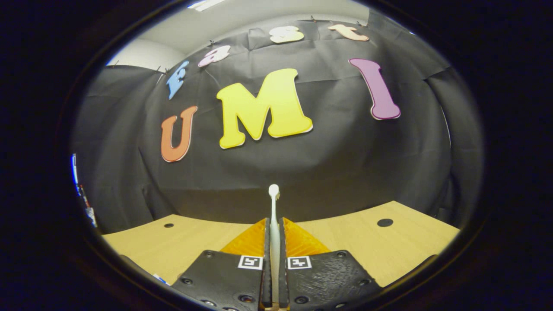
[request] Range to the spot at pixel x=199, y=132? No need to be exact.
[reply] 530 millimeters.
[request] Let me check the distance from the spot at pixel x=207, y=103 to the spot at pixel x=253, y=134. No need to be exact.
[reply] 316 millimeters.
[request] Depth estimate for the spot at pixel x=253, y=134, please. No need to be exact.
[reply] 475 millimeters.
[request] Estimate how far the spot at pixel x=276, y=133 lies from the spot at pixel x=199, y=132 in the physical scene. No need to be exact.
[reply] 349 millimeters.
